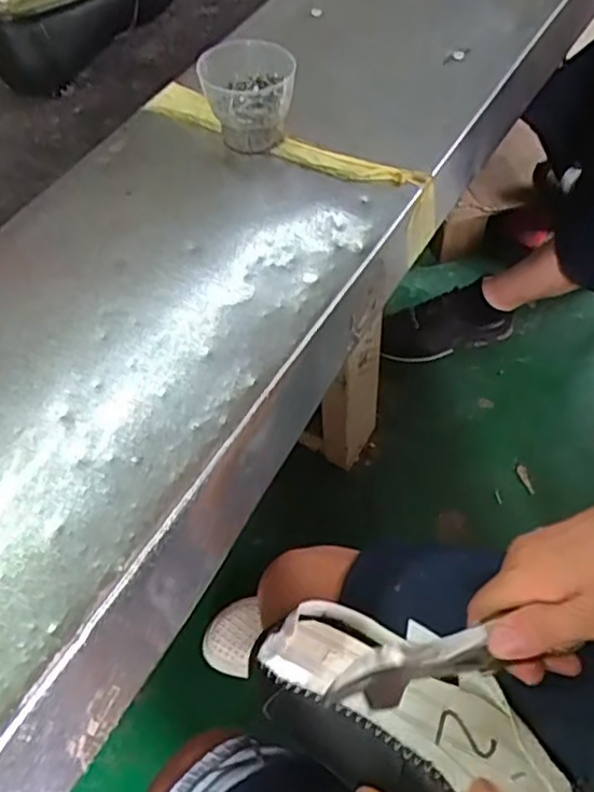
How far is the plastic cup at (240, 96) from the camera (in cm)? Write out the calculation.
Opposite edges: (246, 39), (246, 154)
Real size: about 7.9 cm
Size in the image = 154 - 39 = 115 px
Focal length: about 680 px
Depth = focal length * real size / size in the image = 680 * 7.9 / 115 = 46.7 cm
